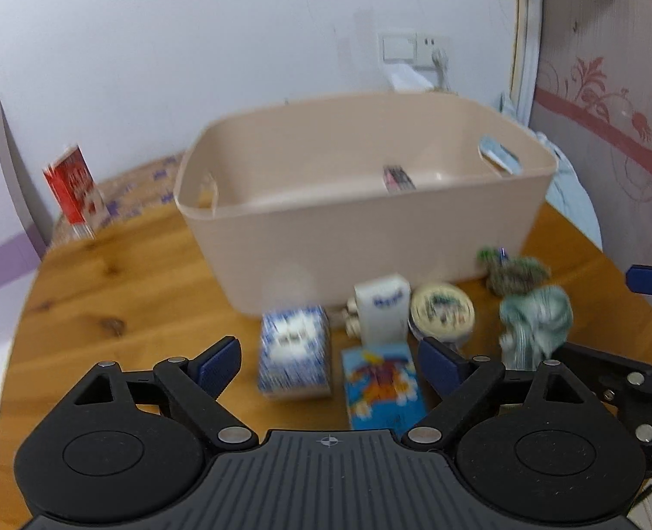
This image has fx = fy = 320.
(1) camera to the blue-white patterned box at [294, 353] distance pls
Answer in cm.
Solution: I'd say 21.7 cm.
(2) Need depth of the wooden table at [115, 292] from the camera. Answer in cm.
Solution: That's 30.4 cm.
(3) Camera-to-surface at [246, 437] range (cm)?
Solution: Looks like 6.1 cm.
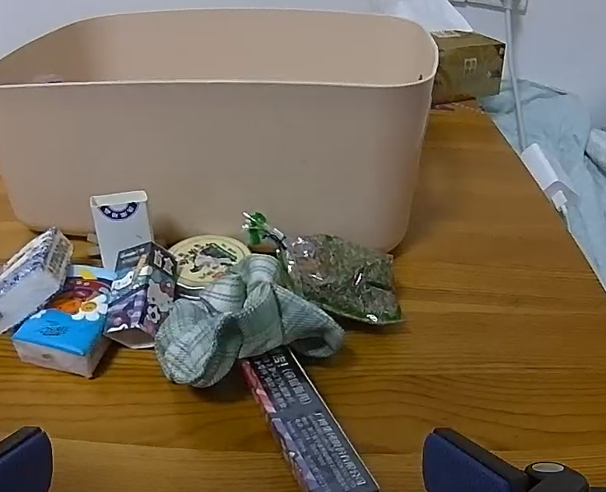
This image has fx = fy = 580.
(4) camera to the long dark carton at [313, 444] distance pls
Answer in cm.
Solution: I'd say 22.2 cm.
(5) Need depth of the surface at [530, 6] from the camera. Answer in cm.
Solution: That's 71.6 cm.
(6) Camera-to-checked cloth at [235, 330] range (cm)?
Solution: Looks like 25.0 cm.
